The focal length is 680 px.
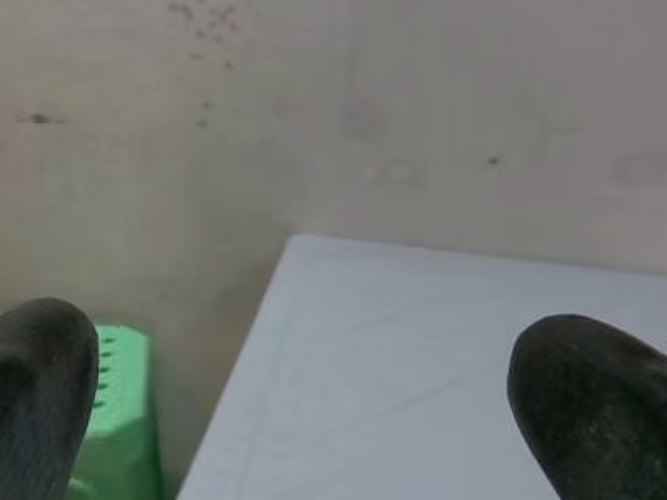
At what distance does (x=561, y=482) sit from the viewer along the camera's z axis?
3.61 inches

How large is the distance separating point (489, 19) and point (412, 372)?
0.55m

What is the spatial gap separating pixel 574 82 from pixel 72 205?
0.66 meters

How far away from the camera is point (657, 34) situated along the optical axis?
2.928 feet

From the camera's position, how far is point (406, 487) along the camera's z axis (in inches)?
13.78

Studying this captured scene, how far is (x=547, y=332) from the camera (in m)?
0.10

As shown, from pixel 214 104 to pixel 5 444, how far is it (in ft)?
2.69

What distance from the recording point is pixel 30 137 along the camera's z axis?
0.84 m

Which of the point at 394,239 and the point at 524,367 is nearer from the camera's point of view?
the point at 524,367

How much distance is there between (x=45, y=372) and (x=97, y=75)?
83.1cm

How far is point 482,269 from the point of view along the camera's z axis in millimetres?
855

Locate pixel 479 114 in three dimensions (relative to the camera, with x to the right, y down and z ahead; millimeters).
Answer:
(183, -171, 885)

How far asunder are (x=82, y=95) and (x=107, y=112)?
37 millimetres

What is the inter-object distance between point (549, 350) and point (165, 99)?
80.8 centimetres

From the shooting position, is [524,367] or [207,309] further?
[207,309]

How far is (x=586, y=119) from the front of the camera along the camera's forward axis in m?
0.89

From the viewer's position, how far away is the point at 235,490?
12.63 inches

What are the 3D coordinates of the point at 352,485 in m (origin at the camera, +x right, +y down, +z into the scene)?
(0.010, 0.121, 0.343)

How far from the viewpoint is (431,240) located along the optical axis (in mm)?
905

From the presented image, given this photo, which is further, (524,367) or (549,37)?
(549,37)

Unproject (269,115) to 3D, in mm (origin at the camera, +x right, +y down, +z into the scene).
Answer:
(-82, -169, 857)
